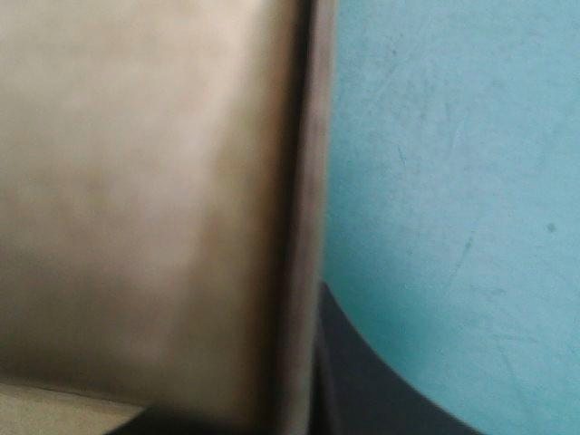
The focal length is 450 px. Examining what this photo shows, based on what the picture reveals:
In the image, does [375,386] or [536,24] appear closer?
[375,386]

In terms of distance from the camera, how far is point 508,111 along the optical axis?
0.714ft

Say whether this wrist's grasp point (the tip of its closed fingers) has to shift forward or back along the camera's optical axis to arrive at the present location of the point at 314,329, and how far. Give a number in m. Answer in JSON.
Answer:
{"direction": "back", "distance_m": 0.029}

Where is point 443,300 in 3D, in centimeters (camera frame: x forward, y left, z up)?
(21.4, -7.3, -4.9)

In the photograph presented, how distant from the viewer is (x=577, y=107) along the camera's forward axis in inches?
8.35

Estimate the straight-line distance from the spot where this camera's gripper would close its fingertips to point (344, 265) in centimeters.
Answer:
10.5

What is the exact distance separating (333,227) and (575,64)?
139 millimetres

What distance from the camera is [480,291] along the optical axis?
0.211 m

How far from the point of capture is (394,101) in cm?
22.9

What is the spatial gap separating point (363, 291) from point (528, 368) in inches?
3.11

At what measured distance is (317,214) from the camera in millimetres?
226

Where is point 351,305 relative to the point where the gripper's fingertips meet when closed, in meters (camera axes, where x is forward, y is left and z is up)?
(0.099, -0.029, -0.022)

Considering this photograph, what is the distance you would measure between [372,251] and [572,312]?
91 mm

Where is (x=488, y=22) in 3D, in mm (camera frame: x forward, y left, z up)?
(225, -99, 87)

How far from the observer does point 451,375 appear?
20.8 centimetres

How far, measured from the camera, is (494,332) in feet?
0.680

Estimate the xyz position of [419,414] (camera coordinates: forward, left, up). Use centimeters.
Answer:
(6.4, -1.9, -3.1)

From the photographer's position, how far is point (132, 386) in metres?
0.194

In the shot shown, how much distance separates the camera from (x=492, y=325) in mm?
208

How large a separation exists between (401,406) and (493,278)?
0.541 feet

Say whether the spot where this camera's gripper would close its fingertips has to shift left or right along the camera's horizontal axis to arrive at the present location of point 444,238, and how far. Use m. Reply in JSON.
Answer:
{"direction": "right", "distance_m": 0.074}

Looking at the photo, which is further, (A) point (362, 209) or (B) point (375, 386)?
(A) point (362, 209)

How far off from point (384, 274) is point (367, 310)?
0.020 metres

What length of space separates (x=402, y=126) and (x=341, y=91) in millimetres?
37
